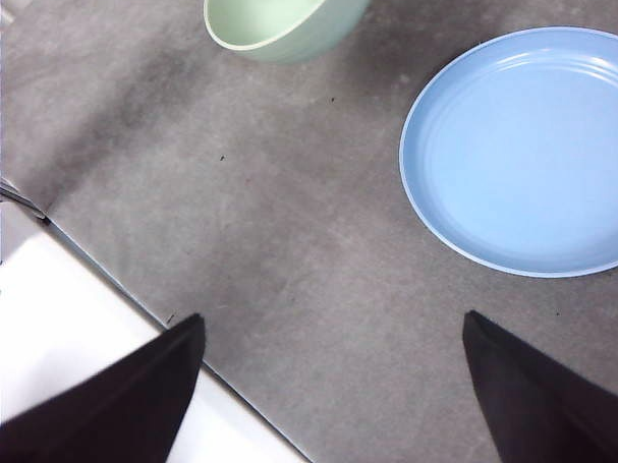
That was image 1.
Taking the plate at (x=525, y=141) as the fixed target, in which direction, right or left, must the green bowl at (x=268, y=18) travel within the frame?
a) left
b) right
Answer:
b)
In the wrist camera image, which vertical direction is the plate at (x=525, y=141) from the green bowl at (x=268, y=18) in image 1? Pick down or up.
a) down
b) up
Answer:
a)
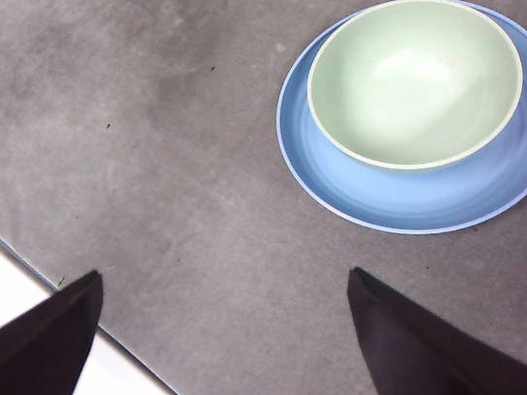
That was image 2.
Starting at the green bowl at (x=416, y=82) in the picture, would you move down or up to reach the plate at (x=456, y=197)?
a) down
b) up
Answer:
a)
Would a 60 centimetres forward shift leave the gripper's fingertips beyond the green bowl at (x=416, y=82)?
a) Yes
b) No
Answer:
a)
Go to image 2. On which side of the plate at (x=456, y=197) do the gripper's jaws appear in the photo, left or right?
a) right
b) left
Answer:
b)
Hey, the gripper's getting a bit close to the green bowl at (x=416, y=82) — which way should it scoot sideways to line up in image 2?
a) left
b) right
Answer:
b)
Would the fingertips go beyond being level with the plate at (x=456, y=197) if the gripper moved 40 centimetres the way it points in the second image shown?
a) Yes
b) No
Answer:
a)
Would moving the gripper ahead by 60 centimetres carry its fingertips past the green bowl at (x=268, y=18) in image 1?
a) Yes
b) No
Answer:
a)
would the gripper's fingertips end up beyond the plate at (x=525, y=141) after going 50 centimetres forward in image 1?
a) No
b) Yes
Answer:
b)
